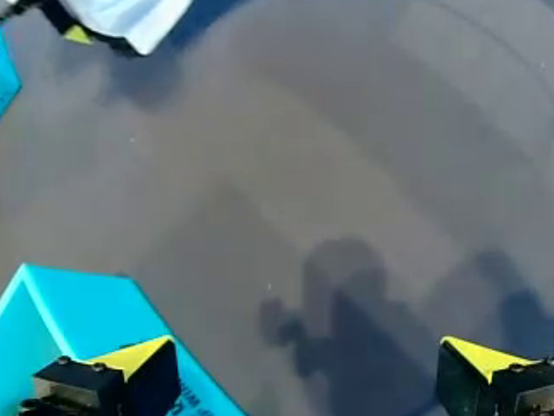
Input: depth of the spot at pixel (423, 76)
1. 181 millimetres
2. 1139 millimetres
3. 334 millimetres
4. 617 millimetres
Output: 3
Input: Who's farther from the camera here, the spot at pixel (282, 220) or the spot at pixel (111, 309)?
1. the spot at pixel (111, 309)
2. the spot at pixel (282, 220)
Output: 2
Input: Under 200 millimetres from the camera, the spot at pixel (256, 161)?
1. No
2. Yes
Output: 1
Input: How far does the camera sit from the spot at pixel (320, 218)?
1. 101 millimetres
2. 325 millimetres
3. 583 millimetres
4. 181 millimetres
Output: 2
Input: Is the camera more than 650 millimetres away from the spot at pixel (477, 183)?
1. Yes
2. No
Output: 2
